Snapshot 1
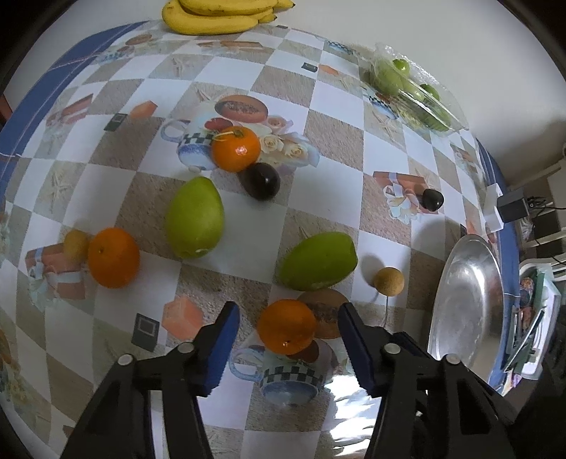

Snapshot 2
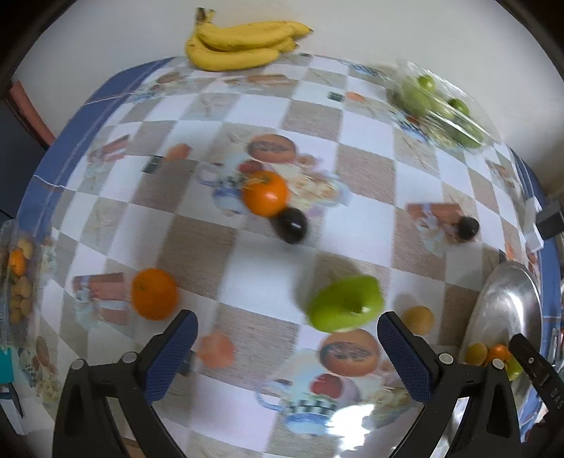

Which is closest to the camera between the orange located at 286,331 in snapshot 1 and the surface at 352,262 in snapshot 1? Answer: the orange located at 286,331 in snapshot 1
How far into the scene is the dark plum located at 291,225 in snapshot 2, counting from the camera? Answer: 15.5 centimeters
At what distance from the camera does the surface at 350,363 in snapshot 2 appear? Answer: 14.7 centimeters
